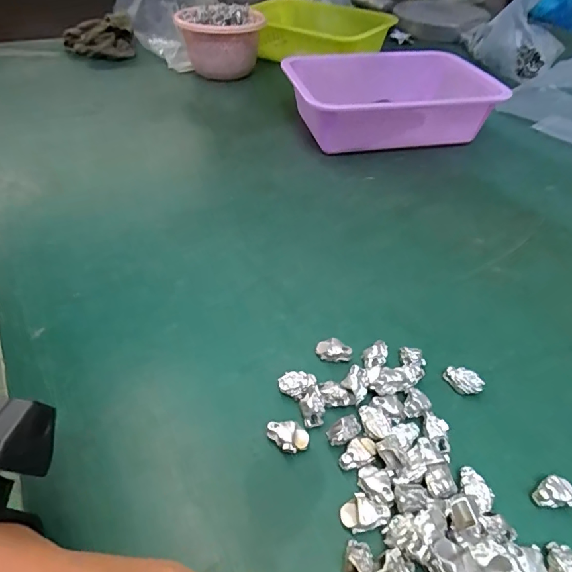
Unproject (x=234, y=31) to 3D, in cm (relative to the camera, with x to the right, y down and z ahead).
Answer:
(-8.4, -41.5, 71.7)

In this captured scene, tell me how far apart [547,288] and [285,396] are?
26.0 centimetres

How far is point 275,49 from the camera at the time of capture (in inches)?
30.81

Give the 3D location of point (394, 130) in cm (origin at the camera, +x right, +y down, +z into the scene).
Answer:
(13.8, -19.8, 56.2)

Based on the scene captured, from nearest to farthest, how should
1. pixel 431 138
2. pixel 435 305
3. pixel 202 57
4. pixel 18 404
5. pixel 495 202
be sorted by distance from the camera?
pixel 18 404, pixel 435 305, pixel 495 202, pixel 431 138, pixel 202 57

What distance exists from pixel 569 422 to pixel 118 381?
30.9 cm

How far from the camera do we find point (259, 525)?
24.0cm

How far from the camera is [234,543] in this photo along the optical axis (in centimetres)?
23.4

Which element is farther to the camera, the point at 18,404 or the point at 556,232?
the point at 556,232

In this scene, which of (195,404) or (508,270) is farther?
(508,270)

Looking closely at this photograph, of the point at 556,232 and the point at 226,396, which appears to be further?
the point at 556,232

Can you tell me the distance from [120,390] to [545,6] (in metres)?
1.760

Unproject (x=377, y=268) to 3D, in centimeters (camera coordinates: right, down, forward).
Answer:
(8.5, -1.6, 40.9)

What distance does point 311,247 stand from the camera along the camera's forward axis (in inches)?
16.93

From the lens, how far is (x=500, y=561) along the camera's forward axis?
205mm

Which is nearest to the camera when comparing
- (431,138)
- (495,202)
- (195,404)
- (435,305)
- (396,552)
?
(396,552)

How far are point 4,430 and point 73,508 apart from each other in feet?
0.304

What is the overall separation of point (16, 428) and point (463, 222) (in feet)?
1.436

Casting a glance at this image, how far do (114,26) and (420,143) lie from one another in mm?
587

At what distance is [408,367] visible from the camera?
30.6 cm

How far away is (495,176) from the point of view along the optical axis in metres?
0.542

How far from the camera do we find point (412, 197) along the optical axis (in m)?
0.500

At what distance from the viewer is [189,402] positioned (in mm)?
301
